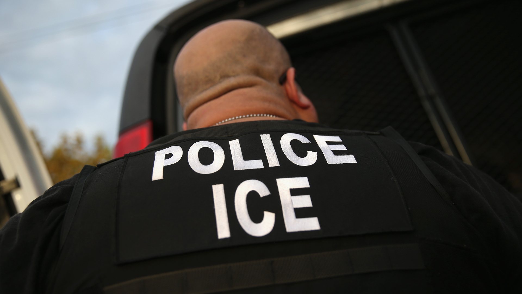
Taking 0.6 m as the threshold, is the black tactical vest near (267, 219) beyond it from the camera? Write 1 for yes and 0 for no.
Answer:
0
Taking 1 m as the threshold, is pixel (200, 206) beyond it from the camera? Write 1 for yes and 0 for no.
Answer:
0
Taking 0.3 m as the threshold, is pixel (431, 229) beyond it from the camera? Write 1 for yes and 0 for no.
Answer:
1
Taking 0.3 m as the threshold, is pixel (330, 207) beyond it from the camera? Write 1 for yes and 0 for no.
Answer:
1
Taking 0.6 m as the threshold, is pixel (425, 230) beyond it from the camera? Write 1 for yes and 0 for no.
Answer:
0
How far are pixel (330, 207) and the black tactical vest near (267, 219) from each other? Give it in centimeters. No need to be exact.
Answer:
My estimate is 8 cm.
